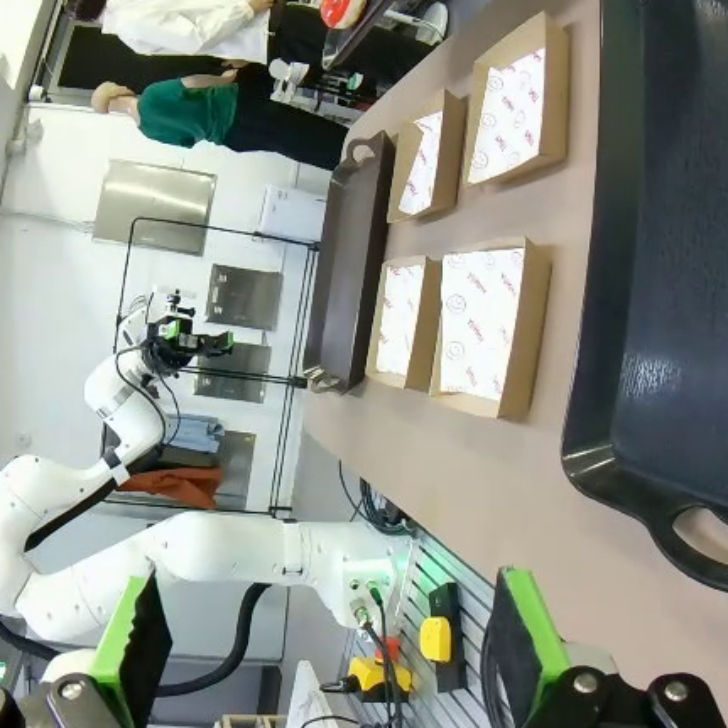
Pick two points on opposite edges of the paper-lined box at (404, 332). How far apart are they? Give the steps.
Physical span: about 14.5 cm
Edges: (396, 385), (416, 257)
Span in the image = sqrt((416 - 396)^2 + (385 - 257)^2) = 130 px
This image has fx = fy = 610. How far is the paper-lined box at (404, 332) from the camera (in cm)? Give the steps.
Depth = focal length * physical span / span in the image = 610 * 14.5 / 130 = 68.0 cm
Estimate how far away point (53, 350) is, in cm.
423.4
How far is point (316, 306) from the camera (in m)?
1.133
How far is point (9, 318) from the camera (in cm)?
412.5
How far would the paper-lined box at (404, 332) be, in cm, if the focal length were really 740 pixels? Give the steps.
Depth = focal length * physical span / span in the image = 740 * 14.5 / 130 = 82.5 cm
